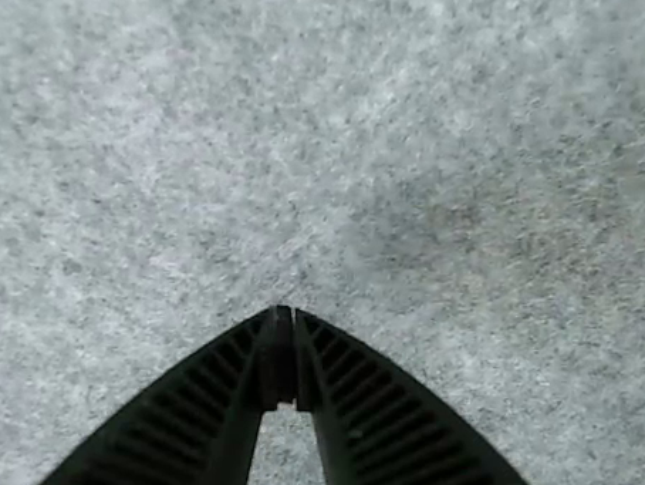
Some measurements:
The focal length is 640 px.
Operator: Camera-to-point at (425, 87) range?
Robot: Roughly 0.129 meters.
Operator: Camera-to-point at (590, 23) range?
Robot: Roughly 0.123 meters.
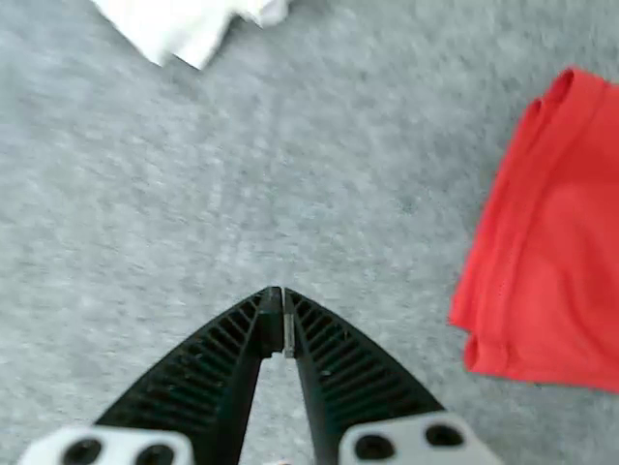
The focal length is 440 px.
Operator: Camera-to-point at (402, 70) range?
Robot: Roughly 0.220 meters.
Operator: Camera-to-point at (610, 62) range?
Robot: Roughly 0.217 meters.
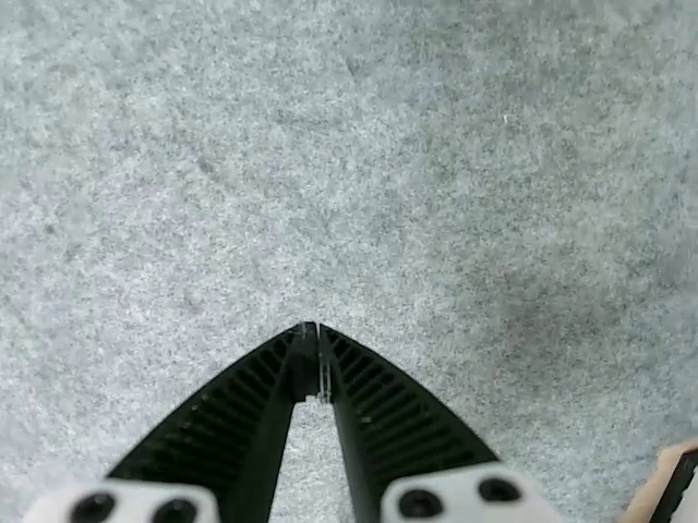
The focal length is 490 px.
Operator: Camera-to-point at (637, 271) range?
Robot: Roughly 0.226 meters.
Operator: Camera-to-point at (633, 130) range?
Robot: Roughly 0.208 meters.
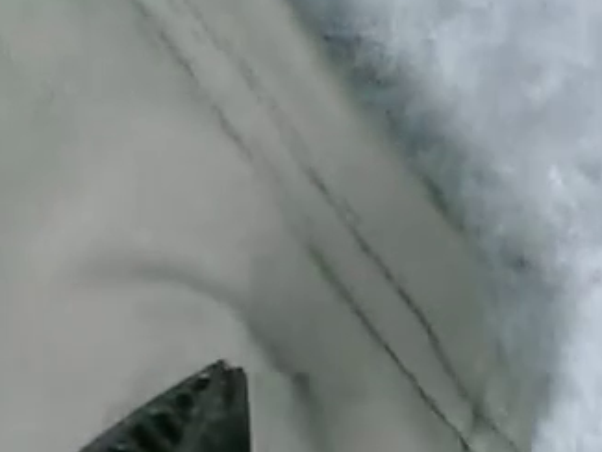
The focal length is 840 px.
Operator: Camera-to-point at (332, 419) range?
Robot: Roughly 0.165 meters.
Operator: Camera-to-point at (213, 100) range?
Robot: Roughly 0.162 meters.
